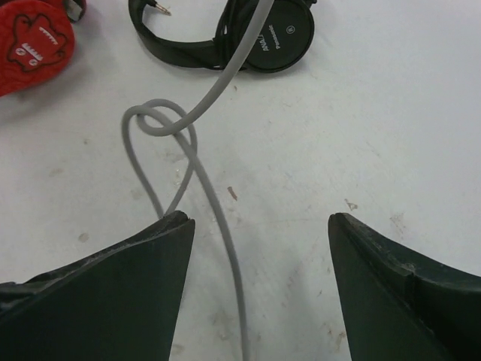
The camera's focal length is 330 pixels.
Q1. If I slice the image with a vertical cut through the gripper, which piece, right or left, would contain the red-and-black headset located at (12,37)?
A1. left

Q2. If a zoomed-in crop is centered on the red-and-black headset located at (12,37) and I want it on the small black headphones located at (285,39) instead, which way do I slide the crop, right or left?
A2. right

